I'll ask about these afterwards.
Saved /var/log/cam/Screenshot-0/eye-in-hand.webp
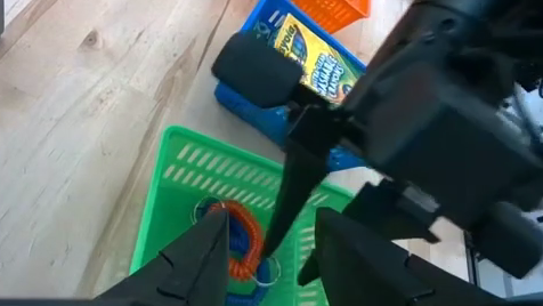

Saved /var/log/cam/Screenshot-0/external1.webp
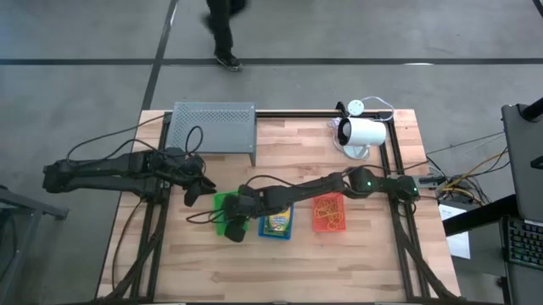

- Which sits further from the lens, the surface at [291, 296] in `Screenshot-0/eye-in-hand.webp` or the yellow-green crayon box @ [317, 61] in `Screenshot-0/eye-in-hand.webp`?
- the yellow-green crayon box @ [317, 61] in `Screenshot-0/eye-in-hand.webp`
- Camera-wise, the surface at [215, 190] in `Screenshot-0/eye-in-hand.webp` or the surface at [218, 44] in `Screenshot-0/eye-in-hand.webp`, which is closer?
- the surface at [215, 190] in `Screenshot-0/eye-in-hand.webp`
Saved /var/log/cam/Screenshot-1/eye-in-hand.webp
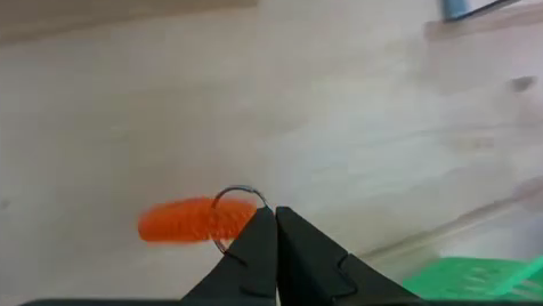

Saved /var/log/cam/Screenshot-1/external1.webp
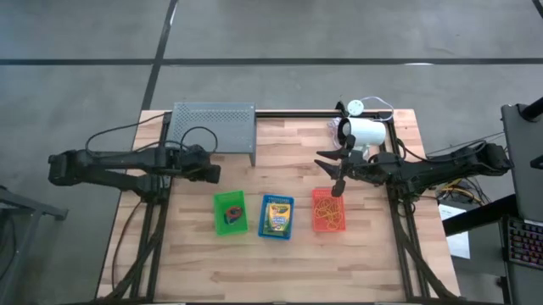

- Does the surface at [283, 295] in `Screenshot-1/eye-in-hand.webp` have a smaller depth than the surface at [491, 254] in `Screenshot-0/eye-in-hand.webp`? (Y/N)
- Y
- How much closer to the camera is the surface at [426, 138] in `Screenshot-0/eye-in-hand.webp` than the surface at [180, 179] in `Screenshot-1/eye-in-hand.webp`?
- 3.4 cm
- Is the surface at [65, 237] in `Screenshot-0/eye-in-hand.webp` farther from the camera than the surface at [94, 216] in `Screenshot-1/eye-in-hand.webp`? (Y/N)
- Y
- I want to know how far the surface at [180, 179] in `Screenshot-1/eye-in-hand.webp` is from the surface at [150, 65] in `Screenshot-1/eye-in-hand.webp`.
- 5.4 cm
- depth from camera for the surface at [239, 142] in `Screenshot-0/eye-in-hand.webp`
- 31.5 cm
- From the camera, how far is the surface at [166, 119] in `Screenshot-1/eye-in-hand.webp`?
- 16.7 cm
